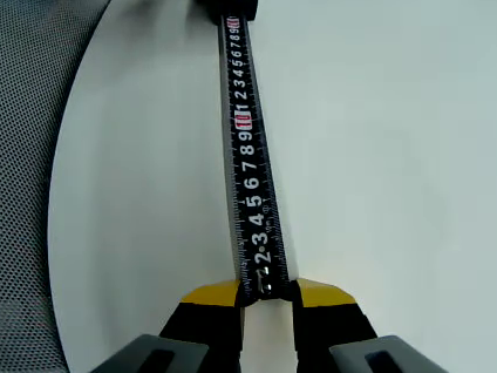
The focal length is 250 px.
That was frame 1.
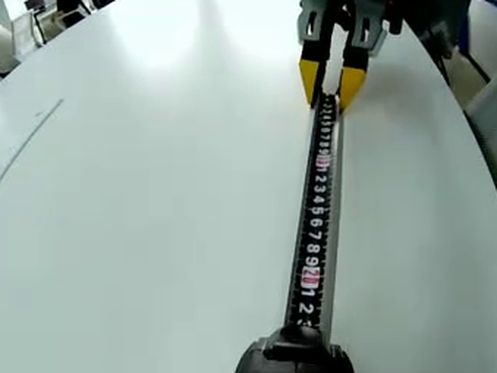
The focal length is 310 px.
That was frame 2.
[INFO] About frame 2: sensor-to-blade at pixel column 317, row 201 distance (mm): 206
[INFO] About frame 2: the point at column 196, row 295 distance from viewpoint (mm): 187
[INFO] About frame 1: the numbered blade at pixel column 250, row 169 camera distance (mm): 131
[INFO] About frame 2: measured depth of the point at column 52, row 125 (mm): 408
